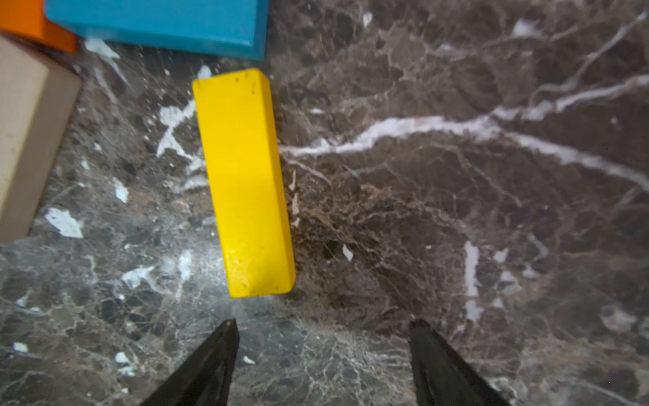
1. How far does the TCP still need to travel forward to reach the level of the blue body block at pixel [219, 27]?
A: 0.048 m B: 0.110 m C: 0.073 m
A
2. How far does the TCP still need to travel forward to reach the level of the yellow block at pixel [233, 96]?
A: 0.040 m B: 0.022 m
A
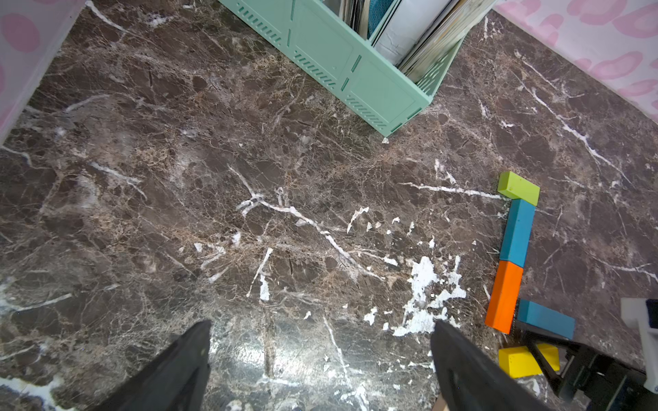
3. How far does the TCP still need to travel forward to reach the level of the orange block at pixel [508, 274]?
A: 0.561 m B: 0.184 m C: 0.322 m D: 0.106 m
B
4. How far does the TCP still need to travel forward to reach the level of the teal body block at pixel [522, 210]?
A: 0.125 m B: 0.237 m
B
